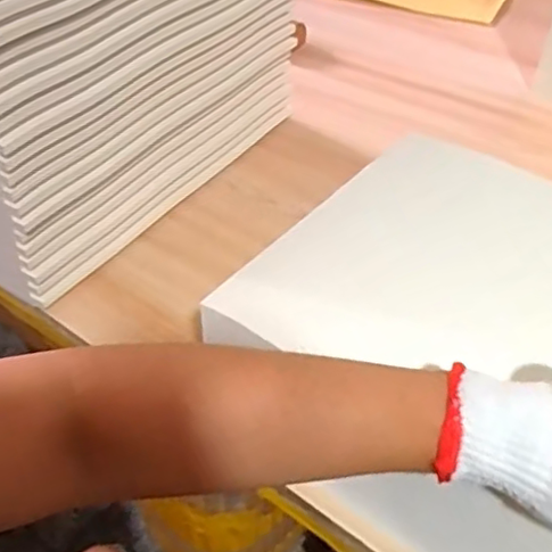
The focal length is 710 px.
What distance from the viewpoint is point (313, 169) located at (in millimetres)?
712

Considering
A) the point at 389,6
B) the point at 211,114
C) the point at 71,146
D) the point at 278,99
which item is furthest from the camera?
the point at 389,6

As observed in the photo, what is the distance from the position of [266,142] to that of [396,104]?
7.98 inches

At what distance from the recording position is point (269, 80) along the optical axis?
0.724 m

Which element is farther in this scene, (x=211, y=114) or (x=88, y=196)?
(x=211, y=114)

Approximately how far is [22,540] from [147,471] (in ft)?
3.694

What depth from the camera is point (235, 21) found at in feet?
2.044

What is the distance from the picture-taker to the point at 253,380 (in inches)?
13.70

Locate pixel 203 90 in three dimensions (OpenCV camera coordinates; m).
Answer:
(-0.068, -0.172, 0.633)

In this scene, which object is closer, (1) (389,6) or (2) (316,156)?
(2) (316,156)

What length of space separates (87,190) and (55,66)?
4.51 inches

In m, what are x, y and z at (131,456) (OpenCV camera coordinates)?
(-0.069, 0.084, 0.337)

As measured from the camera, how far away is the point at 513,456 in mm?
327

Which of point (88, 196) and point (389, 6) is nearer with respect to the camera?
point (88, 196)

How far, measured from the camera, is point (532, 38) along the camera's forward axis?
0.956 meters

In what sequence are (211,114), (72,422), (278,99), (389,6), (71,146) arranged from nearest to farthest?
(72,422) → (71,146) → (211,114) → (278,99) → (389,6)

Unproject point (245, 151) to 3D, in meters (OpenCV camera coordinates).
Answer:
(-0.034, -0.134, 0.743)

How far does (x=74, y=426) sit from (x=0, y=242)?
0.260 metres

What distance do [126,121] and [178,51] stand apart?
75 millimetres

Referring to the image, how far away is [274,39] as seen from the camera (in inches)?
27.40

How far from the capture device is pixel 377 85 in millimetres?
886

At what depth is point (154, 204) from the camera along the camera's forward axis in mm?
638

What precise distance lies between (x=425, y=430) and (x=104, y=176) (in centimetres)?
34.5
